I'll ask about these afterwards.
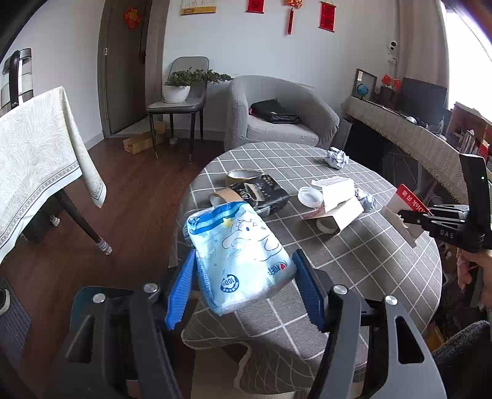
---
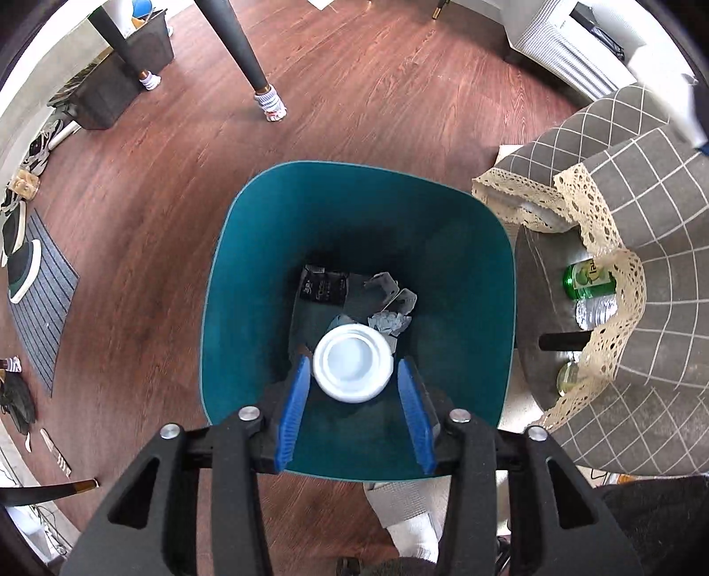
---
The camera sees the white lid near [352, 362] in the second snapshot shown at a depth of 12.8 centimetres.
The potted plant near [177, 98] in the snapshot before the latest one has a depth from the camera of 120.9 centimetres.
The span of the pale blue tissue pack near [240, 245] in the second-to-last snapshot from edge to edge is 5.3 centimetres.
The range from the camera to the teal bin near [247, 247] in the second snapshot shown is 21.3 centimetres.
